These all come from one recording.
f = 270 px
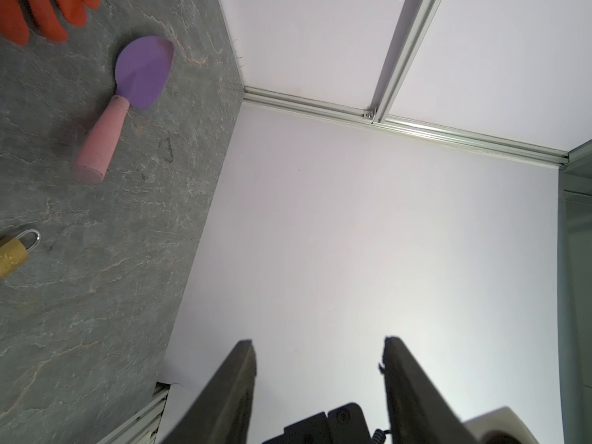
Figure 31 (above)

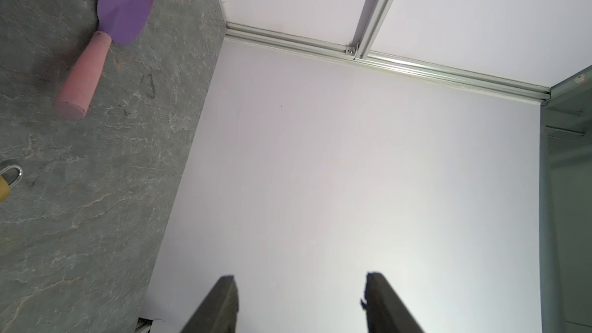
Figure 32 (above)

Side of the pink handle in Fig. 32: left.
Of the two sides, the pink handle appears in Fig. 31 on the left.
